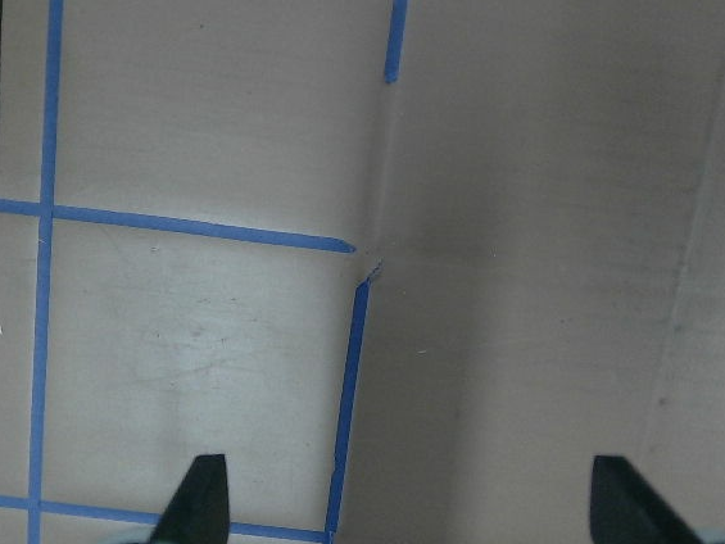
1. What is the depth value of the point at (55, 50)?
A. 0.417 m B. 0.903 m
A
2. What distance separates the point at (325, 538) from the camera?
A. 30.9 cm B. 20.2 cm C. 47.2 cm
C
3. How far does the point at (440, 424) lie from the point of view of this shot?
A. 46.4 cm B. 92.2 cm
A
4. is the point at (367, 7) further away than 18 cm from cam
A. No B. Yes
B
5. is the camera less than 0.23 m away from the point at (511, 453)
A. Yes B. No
B
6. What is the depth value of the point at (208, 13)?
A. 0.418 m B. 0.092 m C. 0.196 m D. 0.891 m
A
